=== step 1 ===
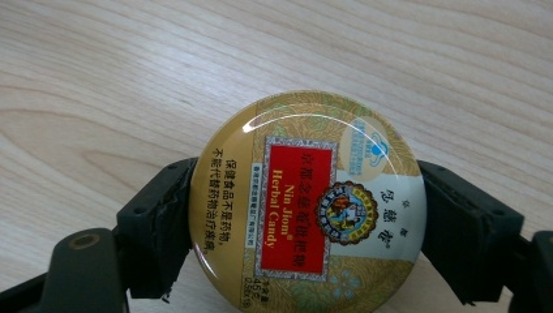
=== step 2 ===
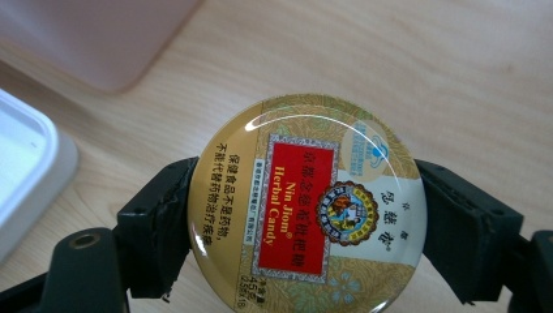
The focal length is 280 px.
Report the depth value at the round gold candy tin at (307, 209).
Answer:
~3.0 inches
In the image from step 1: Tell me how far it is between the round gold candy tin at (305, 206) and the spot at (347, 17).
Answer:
~3.5 inches
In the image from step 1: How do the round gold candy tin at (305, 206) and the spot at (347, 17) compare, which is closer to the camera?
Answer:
the round gold candy tin at (305, 206)
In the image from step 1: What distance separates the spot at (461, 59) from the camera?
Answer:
~4.7 inches
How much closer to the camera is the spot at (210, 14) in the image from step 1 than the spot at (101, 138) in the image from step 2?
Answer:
3.0 inches
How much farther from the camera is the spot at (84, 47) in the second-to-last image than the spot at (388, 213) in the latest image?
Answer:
1.5 inches
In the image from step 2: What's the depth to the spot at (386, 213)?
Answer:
~3.0 inches
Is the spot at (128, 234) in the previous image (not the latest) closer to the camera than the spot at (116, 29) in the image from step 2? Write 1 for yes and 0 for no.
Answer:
1
